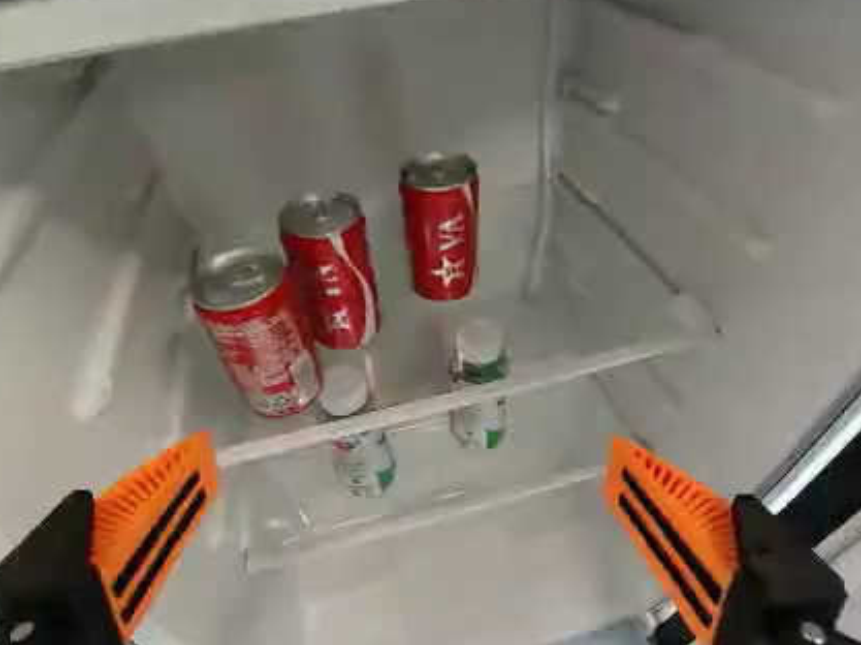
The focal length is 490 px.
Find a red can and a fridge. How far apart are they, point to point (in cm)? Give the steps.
Red can: at (323, 228), depth ≈ 31.2 cm
Fridge: at (740, 63), depth ≈ 28.3 cm
Offset in the image plane ≈ 26.3 cm
Depth offset = 31.2 - 28.3 = 2.9 cm
Straight-line distance = √(offset in the image plane² + depth offset²) = √(26.3² + 2.9²) = 26.5 cm
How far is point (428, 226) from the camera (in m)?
0.352
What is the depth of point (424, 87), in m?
0.454
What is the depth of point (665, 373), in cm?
42.4
